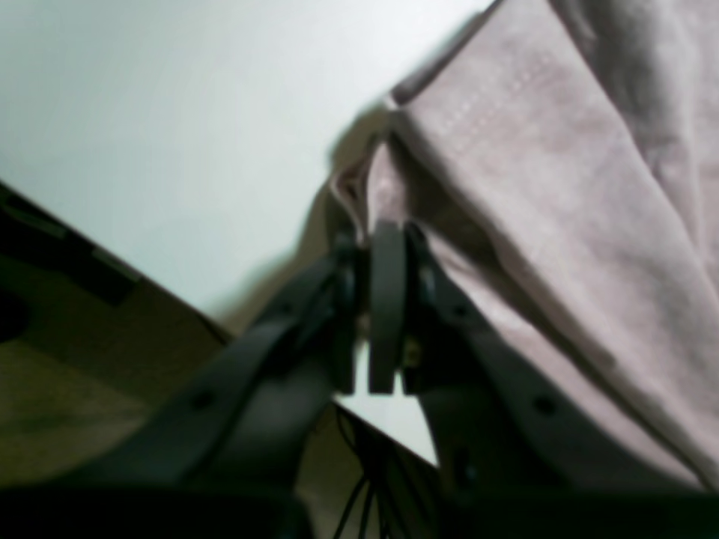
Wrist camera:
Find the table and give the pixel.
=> (110, 112)
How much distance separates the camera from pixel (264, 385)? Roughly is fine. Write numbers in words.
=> Seventy-one millimetres.
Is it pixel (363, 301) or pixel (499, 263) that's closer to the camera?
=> Pixel (363, 301).
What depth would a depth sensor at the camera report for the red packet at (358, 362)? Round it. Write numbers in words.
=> Can't see any red packet.
